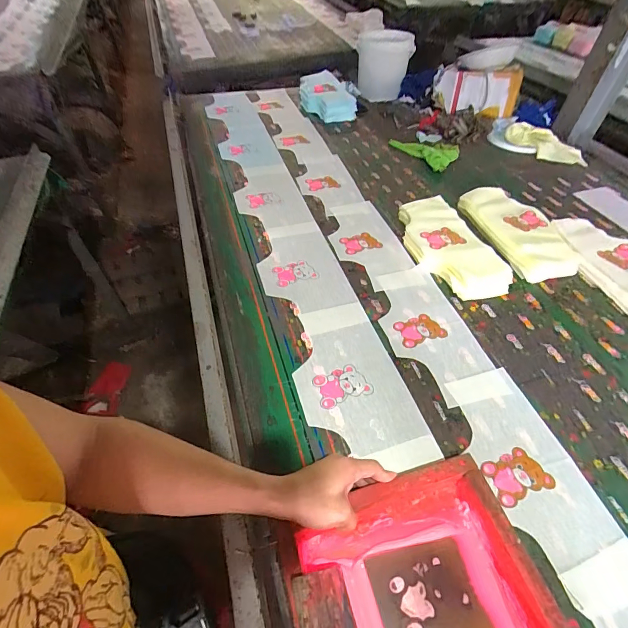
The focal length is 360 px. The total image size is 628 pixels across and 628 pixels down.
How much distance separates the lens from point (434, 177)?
39.04 inches

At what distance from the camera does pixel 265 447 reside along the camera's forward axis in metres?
0.531

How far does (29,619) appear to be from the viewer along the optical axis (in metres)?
0.211

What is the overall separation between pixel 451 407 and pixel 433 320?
0.175 metres

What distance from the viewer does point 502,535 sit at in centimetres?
41.4

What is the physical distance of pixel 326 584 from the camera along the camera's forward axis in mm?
377

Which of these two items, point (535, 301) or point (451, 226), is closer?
point (535, 301)

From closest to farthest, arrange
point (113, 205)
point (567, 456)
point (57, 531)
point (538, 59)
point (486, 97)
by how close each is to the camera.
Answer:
point (57, 531) → point (567, 456) → point (486, 97) → point (538, 59) → point (113, 205)

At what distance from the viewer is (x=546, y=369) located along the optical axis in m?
0.607

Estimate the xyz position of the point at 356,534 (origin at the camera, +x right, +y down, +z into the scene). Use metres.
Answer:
(0.053, 0.273, 0.447)

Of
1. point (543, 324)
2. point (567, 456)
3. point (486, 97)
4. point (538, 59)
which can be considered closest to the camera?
point (567, 456)

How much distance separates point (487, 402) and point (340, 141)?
93.5 centimetres

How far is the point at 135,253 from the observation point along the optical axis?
6.893ft

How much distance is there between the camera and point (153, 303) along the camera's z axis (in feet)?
6.160

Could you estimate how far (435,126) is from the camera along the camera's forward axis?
124.0 centimetres

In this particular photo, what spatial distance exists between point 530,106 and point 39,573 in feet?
5.144

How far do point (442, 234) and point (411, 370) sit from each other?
333mm

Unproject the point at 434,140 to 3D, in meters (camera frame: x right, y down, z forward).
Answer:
(0.396, -0.570, 1.183)

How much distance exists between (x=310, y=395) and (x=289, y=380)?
0.141 feet

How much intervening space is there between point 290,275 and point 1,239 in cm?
70.9

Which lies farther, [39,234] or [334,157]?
[39,234]

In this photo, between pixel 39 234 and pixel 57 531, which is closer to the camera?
pixel 57 531

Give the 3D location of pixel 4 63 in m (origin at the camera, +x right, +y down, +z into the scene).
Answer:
(-1.327, -1.077, 1.550)
